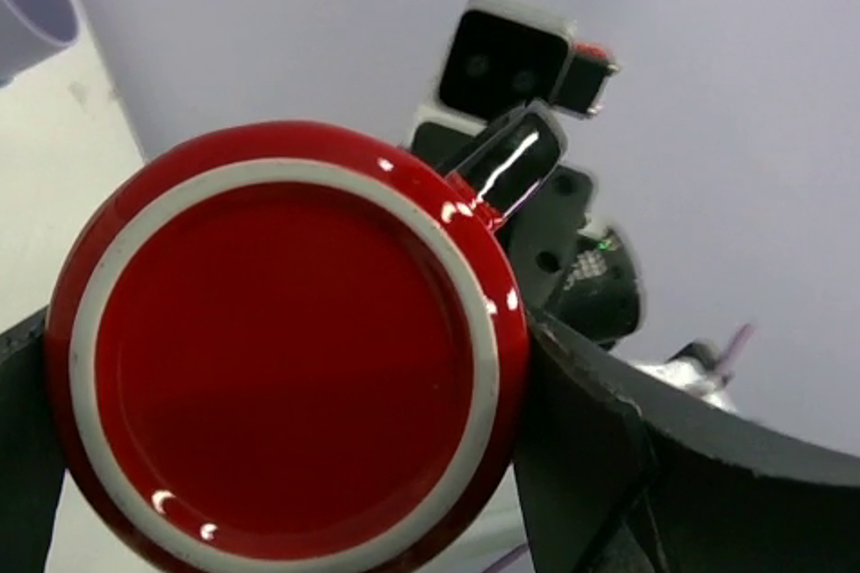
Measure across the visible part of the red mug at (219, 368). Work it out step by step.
Physical span ≈ 8.0 cm
Edge pixels: (49, 378), (528, 350)
Span in the image = sqrt((528 - 49)^2 + (378 - 350)^2) = 480 px
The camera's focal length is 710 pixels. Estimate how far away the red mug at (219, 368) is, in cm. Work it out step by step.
Depth = focal length * physical span / span in the image = 710 * 8.0 / 480 = 11.8 cm
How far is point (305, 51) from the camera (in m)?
0.855
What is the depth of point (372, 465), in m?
0.118
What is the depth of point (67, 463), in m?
0.119
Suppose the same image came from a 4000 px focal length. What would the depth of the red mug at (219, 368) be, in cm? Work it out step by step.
Depth = focal length * physical span / span in the image = 4000 * 8.0 / 480 = 66.7 cm
